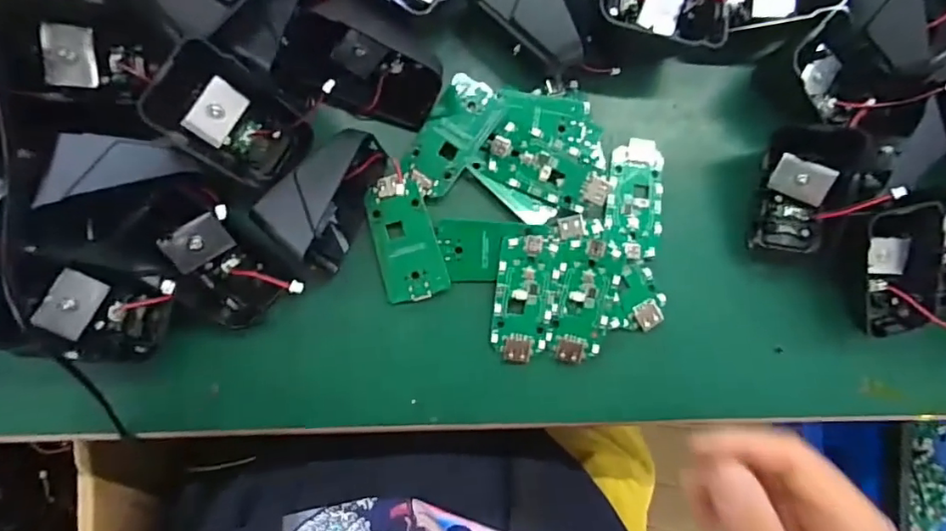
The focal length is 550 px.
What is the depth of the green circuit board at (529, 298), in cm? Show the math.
Edges: (534, 234), (517, 363)
Real size ~ 6.7 cm
Size in the image = sqrt((534 - 517)**2 + (363 - 234)**2) = 130 px
Depth = focal length * real size / size in the image = 550 * 6.7 / 130 = 28.3 cm
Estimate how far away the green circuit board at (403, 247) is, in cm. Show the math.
Edges: (390, 174), (422, 300)
Real size ~ 6.6 cm
Size in the image = sqrt((422 - 390)**2 + (300 - 174)**2) = 130 px
Depth = focal length * real size / size in the image = 550 * 6.6 / 130 = 27.9 cm
